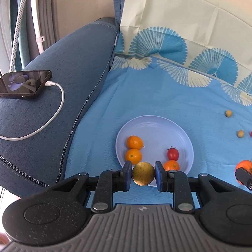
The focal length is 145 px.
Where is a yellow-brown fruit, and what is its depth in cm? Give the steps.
Position in the image: (143, 176)
Endpoints: (143, 161), (143, 185)
Apparent span = 185 - 161 = 24 px
Physical span ~ 2.3 cm
Distance = focal length * physical span / apparent span = 145 * 2.3 / 24 = 13.9 cm
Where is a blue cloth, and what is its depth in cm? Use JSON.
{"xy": [167, 101], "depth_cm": 47.0}
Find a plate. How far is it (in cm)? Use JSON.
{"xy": [158, 124], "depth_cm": 39.2}
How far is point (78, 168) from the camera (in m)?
0.267
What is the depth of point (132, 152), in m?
0.307
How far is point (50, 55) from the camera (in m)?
0.274
